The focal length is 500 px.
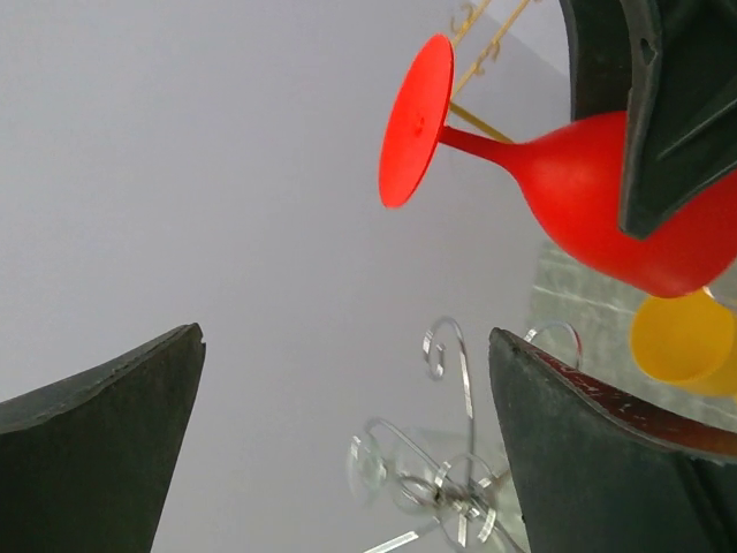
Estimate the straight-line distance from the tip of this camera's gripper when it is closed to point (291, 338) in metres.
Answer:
0.482

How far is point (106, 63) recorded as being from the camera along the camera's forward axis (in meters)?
0.543

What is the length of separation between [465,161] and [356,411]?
15.98 inches

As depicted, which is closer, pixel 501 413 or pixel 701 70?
pixel 501 413

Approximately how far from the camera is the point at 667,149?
0.192 m

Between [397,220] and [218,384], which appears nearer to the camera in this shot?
[218,384]

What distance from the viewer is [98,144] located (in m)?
0.536

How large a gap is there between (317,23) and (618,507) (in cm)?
70.6

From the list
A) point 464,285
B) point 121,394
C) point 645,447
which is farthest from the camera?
point 464,285

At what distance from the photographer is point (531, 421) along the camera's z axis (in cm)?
11.1

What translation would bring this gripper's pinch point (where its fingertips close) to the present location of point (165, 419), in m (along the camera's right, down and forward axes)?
(-0.043, 0.017, -0.028)

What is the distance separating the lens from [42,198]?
1.670 ft

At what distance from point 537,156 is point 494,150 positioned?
0.019 m

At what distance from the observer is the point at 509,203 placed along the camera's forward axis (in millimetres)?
796

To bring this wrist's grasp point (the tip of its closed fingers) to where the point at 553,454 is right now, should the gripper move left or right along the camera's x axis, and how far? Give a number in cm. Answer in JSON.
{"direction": "right", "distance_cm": 4.5}

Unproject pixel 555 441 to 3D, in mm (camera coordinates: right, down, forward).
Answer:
(37, 33, 98)

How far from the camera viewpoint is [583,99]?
257mm

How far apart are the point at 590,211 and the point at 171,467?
0.197 meters

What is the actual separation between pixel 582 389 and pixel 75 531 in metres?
0.095

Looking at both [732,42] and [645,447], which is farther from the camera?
[732,42]

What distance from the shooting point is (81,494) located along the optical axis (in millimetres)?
85

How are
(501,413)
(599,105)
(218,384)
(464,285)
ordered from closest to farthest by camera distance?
(501,413) < (599,105) < (218,384) < (464,285)

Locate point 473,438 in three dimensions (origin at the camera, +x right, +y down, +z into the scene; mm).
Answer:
(153, 234, 719)

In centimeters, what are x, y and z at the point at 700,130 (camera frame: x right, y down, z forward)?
(12.4, -5.4, 18.5)

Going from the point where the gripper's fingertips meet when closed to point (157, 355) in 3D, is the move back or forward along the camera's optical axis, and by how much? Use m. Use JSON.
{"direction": "back", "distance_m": 0.032}

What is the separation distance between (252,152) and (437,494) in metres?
0.462

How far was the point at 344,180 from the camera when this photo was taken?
0.670m
